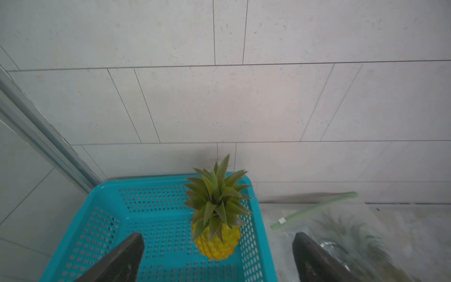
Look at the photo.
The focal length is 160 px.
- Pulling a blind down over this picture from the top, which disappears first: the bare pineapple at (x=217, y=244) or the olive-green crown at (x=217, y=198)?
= the olive-green crown
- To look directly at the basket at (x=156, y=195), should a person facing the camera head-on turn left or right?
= right
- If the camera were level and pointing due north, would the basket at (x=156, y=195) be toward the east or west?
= west
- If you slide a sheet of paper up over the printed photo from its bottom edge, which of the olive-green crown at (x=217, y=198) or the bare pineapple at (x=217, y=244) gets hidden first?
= the bare pineapple
